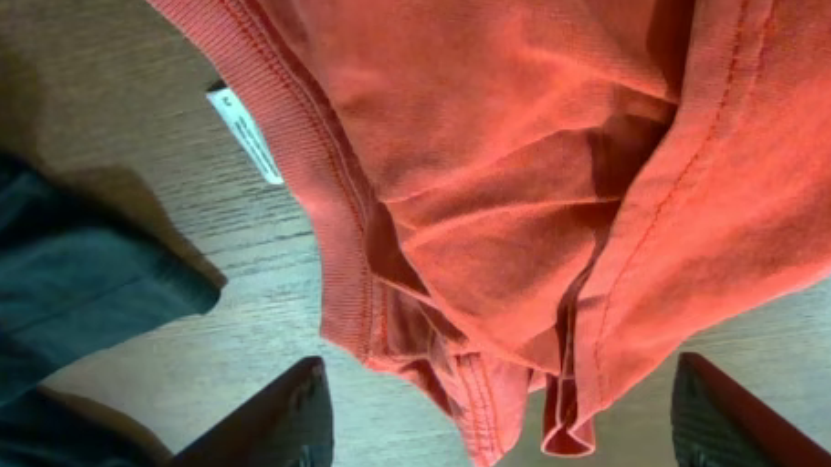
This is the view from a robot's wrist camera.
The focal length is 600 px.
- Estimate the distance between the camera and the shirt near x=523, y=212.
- roughly 14.8 centimetres
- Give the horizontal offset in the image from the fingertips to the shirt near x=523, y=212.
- right 0.5 centimetres
